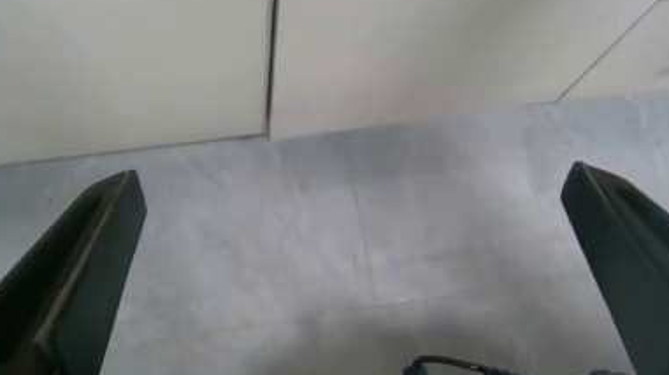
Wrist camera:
the surface at [441, 120] depth (from camera):
34.6in
distance camera to the surface at [232, 118]:
26.4in
the surface at [464, 39] compared to the surface at [392, 290], nearer:
the surface at [464, 39]
the surface at [564, 60] observed depth:
27.9in
3D distance between the surface at [422, 312] and the surface at [232, 118]:
14.5in
sensor-to-surface at [422, 312] distance:
30.9in
estimated 3D distance, the surface at [564, 60] to the surface at [441, 120]:
8.4in
